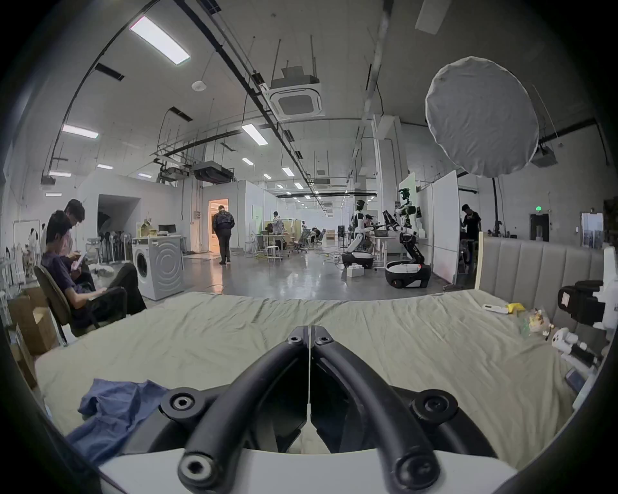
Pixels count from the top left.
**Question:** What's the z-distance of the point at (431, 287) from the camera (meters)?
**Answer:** The camera is 2.390 meters from the point at (431, 287).

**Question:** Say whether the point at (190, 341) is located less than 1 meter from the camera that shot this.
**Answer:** yes

